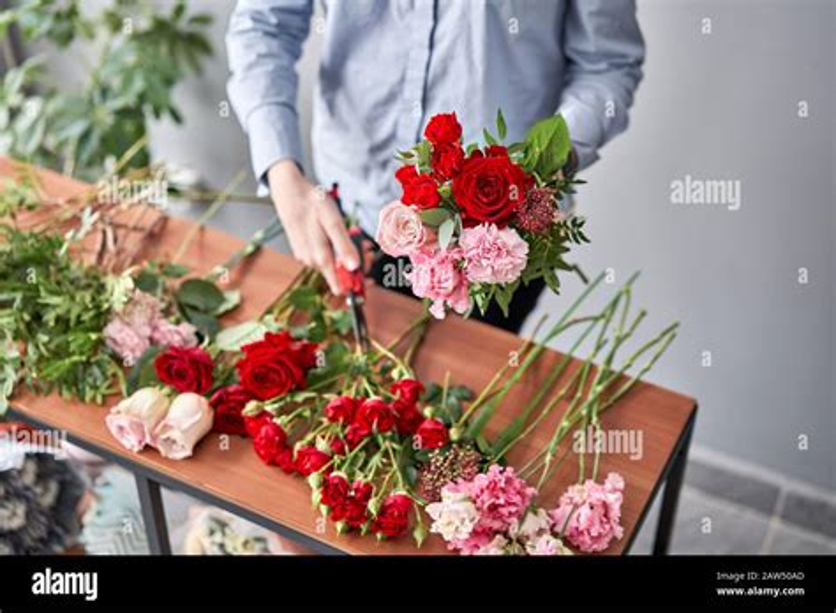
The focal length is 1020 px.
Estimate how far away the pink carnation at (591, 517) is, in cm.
111.2
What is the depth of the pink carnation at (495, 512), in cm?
108.5
